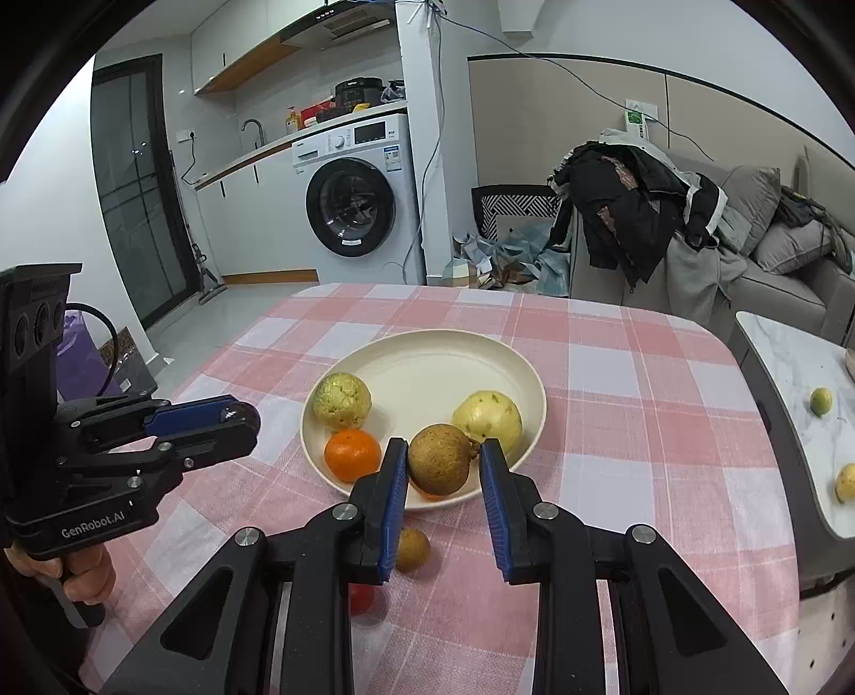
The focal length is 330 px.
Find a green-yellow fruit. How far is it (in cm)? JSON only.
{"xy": [341, 401], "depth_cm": 23.0}
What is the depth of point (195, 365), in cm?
120.4
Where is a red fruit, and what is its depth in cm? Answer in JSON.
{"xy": [361, 599], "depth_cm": 13.7}
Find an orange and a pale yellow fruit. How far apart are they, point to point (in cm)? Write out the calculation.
Orange: at (353, 455), depth ~ 20.3 cm
Pale yellow fruit: at (489, 420), depth ~ 19.5 cm
Offset across the image ~ 9.0 cm
Depth offset = 20.3 - 19.5 = 0.8 cm
Distance = sqrt(offset across the image**2 + depth offset**2) = sqrt(9.0**2 + 0.8**2) = 9.0 cm
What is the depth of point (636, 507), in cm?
17.8
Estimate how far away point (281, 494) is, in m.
0.215
